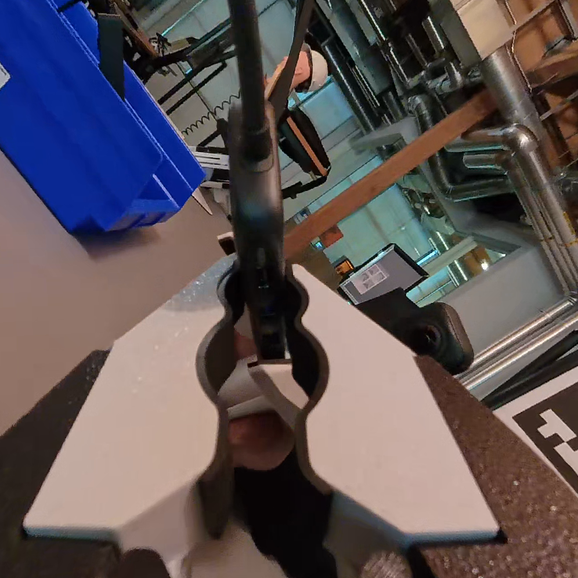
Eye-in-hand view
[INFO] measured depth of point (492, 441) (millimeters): 78
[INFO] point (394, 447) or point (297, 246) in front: point (394, 447)
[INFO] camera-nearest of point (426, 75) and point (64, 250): point (64, 250)
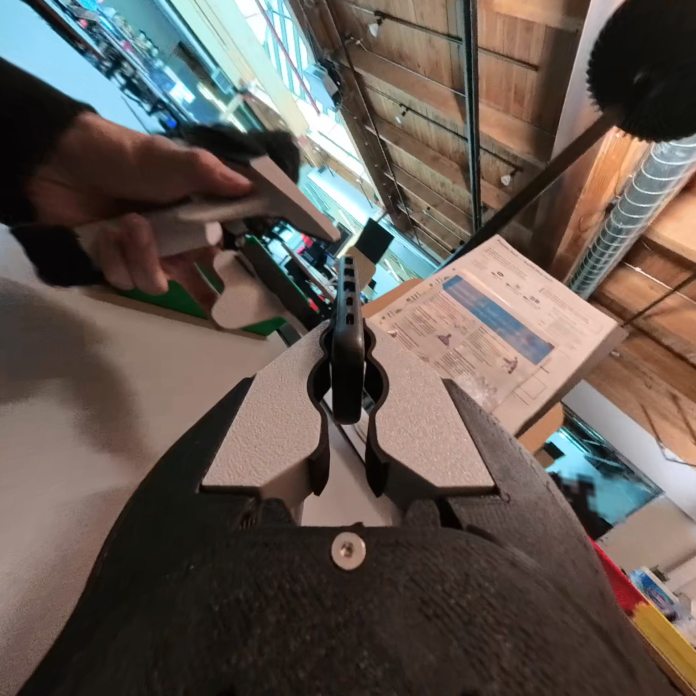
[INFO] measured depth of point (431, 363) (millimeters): 473
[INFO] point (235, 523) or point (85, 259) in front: point (235, 523)
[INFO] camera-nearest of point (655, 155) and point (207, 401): point (207, 401)
